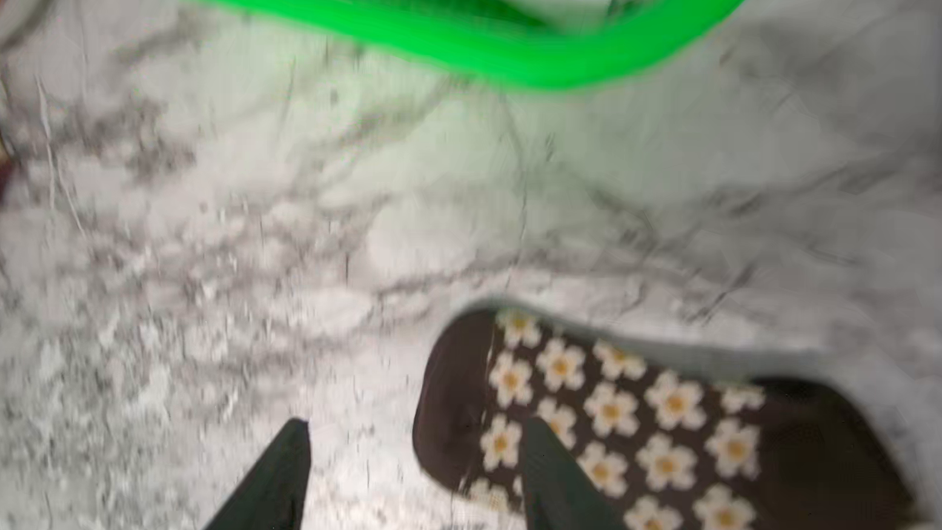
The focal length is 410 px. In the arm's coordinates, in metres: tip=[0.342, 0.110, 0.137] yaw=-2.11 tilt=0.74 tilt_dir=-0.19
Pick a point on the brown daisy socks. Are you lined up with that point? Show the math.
Brown daisy socks: pixel (634, 427)
Where the gripper would land if lowered vertically: (489, 373)
Error right in the image ≈ 0.067 m
Error up in the image ≈ -0.020 m
Image right, in the arm's axes = (cos(yaw), sin(yaw)) = (cos(-2.11), sin(-2.11)) = (-0.513, -0.858)
Image up, in the arm's axes = (-sin(yaw), cos(yaw)) = (0.858, -0.513)
Move = error right × image right + error up × image up = 0.067 × (-0.513, -0.858) + (-0.020) × (0.858, -0.513) = (-0.052, -0.047) m
Target = tip + move = (0.342, 0.110) + (-0.052, -0.047) = (0.290, 0.063) m
Length of the move = √((-0.052)² + (-0.047)²) = 0.070 m
Lined up (within 0.02 m)? 0.070 ≥ 0.02, so no
